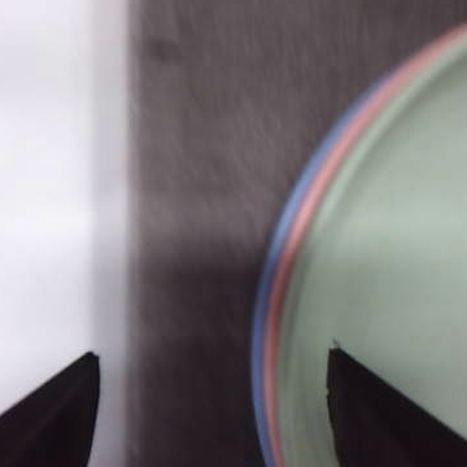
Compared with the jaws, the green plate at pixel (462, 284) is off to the right.
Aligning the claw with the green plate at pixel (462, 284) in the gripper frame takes 88mm to the right and 21mm down.
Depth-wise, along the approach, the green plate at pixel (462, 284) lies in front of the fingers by 83mm.
